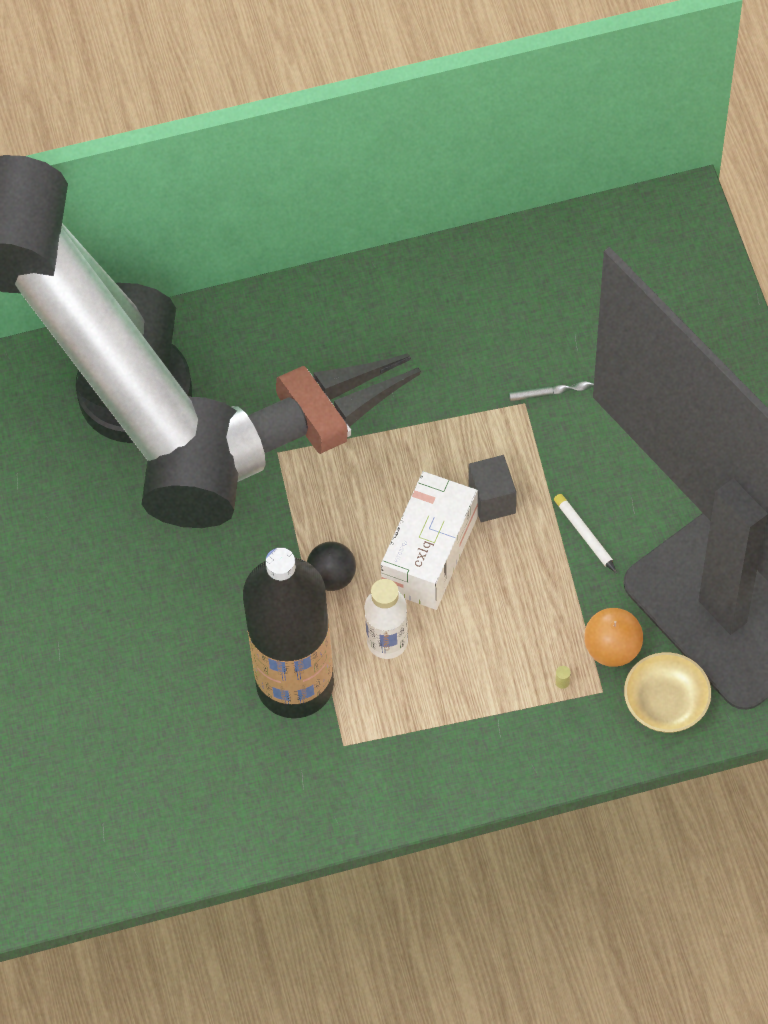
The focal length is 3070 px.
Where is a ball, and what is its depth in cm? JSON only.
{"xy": [333, 564], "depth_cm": 347.0}
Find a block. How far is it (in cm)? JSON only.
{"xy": [493, 488], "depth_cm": 350.8}
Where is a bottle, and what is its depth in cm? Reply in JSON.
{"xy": [289, 635], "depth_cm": 324.9}
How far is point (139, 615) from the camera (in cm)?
350.8
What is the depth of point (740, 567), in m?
3.319
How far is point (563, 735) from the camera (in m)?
3.428
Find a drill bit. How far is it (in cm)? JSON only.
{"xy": [548, 391], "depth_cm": 361.7}
